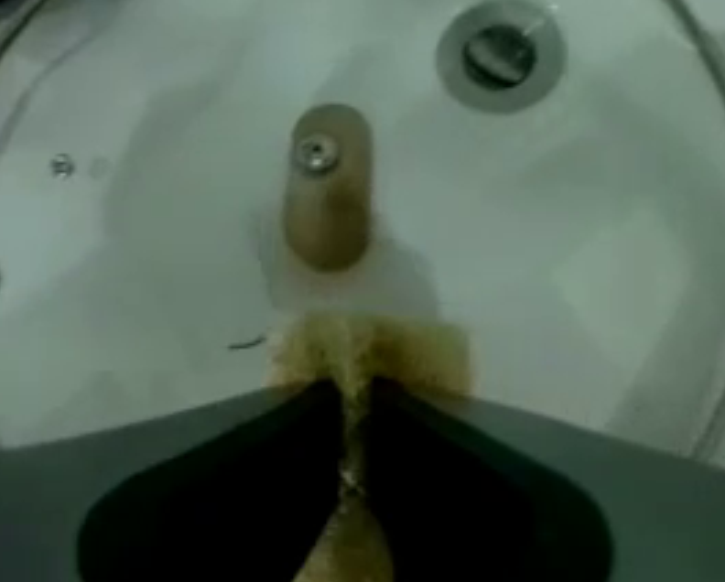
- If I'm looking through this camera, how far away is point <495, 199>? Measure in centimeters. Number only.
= 16.8
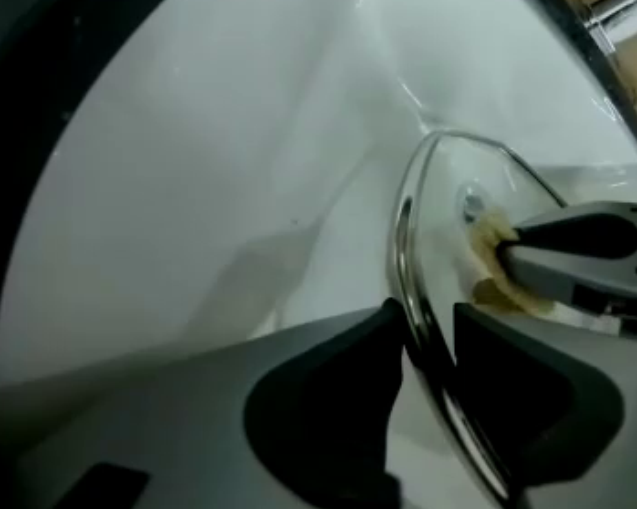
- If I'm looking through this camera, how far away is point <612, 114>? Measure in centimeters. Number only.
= 13.2
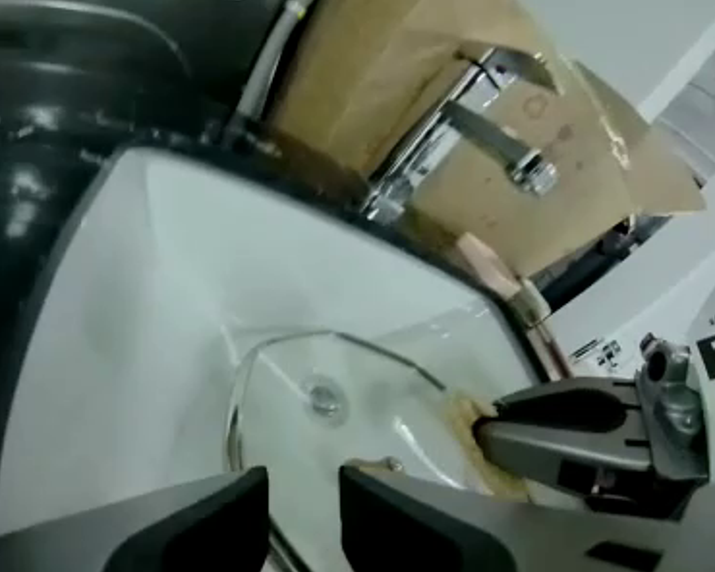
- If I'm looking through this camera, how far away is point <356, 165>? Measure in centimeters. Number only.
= 32.9
